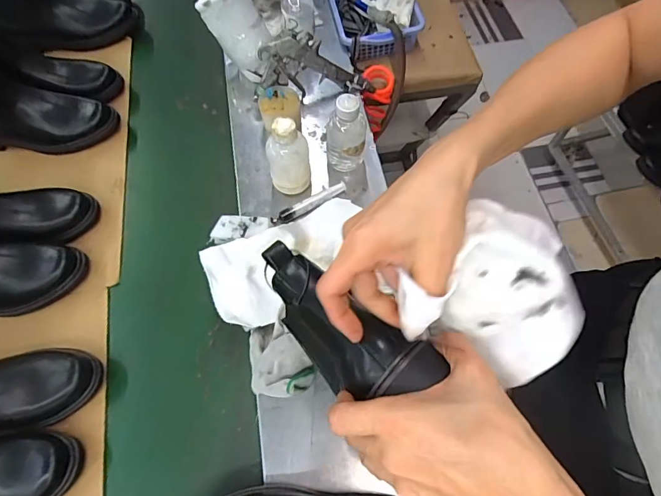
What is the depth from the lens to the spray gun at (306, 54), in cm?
69.4
